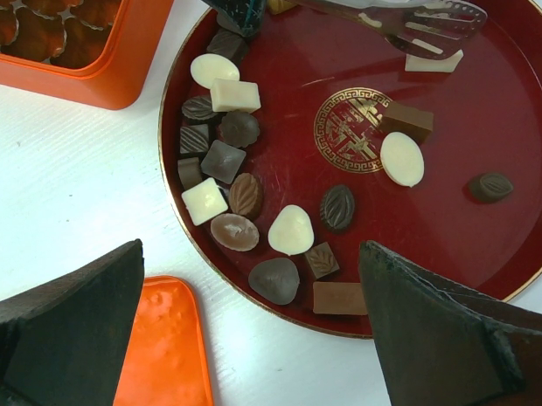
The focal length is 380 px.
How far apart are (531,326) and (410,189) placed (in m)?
0.224

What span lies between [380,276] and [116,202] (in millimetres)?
236

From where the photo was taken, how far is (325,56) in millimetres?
307

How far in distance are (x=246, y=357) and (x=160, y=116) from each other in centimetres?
18.7

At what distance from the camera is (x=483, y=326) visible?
0.071 metres

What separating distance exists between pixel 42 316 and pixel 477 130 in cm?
30.4

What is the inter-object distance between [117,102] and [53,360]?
0.262 meters

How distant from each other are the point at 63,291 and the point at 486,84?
0.319 metres

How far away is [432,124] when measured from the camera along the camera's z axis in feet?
0.885

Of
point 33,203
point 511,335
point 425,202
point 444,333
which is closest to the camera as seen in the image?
point 511,335

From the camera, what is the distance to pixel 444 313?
8.4 cm

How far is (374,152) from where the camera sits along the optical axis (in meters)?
0.289

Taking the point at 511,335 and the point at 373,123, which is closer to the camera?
the point at 511,335

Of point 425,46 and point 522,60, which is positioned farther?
point 522,60

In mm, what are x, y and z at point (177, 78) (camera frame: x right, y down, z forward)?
(-73, -97, 289)

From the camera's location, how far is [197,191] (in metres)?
0.273

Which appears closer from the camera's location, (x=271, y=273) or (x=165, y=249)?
(x=271, y=273)

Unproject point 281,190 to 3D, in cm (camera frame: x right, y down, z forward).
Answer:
(0.7, -0.9, 28.6)

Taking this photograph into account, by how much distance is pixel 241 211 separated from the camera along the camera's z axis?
0.271m

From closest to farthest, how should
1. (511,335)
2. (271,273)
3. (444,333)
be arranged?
(511,335)
(444,333)
(271,273)

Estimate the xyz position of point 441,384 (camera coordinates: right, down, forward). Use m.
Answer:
(0.038, 0.041, 0.086)

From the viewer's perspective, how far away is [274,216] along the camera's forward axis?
0.282 m

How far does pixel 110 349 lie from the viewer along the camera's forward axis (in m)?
0.111
